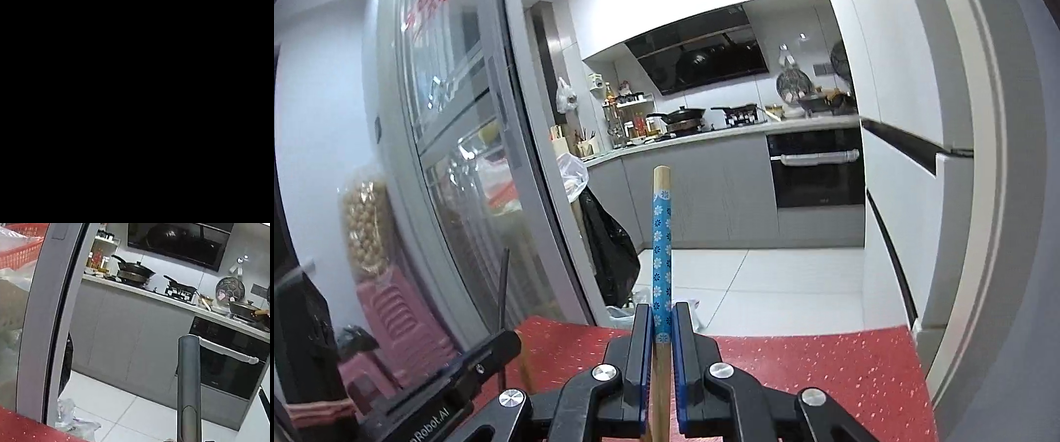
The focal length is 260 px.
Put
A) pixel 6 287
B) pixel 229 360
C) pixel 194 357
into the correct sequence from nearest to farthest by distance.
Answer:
pixel 194 357, pixel 6 287, pixel 229 360

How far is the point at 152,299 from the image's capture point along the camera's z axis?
180.2 centimetres

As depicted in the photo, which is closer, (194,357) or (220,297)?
(194,357)

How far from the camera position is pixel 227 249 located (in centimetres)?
204.1

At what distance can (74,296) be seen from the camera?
0.46 metres

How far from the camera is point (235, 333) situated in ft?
5.40

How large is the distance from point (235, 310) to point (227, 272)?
0.46 metres

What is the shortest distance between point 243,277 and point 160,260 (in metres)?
0.74

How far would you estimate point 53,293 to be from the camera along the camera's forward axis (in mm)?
413

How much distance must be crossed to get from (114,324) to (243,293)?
1097 mm

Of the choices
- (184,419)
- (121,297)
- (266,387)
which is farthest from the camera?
(121,297)

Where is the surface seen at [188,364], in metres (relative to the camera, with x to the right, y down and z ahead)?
(0.030, 0.018, 0.139)

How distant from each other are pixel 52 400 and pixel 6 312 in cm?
27.1

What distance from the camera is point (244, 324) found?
1626 millimetres

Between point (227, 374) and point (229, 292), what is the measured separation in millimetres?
755

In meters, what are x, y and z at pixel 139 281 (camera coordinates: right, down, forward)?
(0.021, -0.404, 2.015)

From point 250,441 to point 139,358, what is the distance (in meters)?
1.05

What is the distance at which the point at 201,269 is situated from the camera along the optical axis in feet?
7.01

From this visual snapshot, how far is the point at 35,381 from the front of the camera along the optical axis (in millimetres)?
447

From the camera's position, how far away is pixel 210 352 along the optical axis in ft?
5.59

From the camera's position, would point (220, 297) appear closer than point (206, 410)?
No

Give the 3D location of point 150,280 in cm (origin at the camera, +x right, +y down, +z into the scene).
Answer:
(11.2, -42.8, 207.6)

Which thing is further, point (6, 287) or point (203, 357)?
point (203, 357)
